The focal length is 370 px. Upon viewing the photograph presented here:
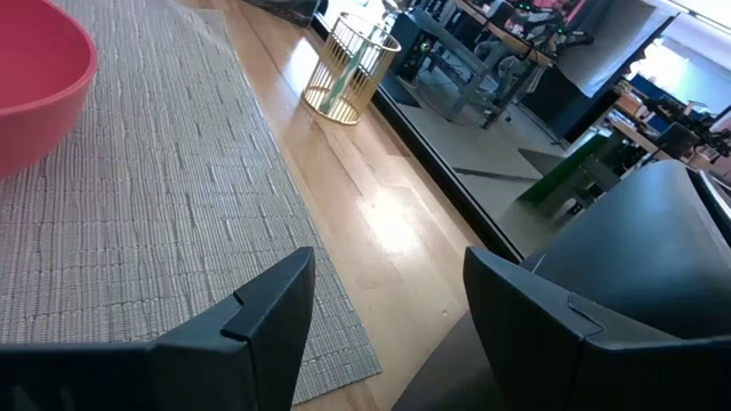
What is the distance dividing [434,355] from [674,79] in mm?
4011

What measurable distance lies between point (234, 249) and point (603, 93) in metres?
4.118

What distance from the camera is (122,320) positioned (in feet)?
0.566

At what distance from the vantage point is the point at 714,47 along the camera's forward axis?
9.708ft

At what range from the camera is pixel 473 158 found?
265.1 cm

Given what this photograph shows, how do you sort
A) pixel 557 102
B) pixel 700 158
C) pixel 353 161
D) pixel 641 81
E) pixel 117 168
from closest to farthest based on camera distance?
pixel 117 168 → pixel 353 161 → pixel 700 158 → pixel 641 81 → pixel 557 102

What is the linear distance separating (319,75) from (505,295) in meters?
0.440

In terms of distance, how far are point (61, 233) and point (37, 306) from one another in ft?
0.143

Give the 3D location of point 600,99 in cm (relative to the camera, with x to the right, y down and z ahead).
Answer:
(223.0, -102.0, 348.3)

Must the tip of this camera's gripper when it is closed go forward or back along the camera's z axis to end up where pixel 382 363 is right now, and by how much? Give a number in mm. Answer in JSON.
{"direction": "forward", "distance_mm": 118}

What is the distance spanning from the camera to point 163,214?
22.8 cm

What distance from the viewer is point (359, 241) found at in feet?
0.989

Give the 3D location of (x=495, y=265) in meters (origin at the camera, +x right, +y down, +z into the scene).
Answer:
(0.032, 0.014, 0.091)

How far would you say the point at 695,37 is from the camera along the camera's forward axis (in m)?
3.015

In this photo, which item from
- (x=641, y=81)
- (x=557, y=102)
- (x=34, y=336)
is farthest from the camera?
(x=557, y=102)

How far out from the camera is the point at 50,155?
0.721 ft

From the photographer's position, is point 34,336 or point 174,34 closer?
point 34,336

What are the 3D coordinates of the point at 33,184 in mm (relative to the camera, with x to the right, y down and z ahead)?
(-182, -13, 201)

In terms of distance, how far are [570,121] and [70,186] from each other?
13.783ft

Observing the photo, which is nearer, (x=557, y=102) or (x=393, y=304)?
(x=393, y=304)

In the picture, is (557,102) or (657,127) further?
(557,102)

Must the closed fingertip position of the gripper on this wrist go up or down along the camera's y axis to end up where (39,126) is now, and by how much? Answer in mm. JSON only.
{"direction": "up", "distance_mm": 54}

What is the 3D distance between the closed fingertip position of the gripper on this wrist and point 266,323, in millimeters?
53

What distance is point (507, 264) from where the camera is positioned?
0.093 metres

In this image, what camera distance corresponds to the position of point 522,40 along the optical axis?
2683 millimetres

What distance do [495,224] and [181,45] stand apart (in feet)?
1.253

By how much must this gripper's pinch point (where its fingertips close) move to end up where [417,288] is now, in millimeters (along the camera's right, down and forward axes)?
(31, 45, 184)
